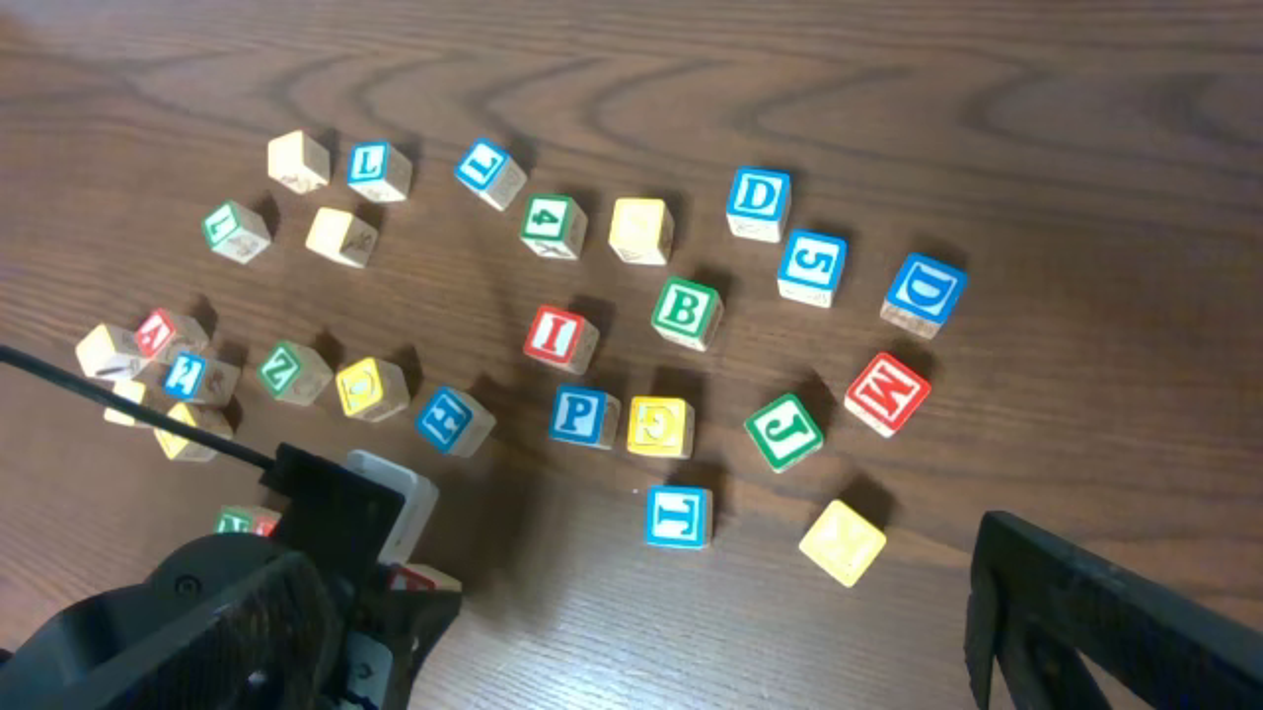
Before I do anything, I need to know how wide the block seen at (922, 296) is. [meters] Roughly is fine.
0.03m

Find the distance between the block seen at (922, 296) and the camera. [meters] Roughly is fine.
0.32m

